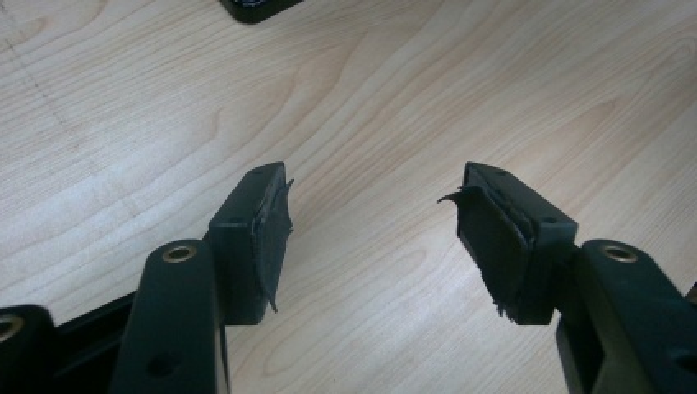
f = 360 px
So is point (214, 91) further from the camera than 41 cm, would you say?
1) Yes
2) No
2
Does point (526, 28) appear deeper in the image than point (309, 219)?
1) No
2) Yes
2
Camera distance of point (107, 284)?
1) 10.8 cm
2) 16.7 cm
2
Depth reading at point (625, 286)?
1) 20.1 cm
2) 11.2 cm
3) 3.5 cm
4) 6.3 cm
4
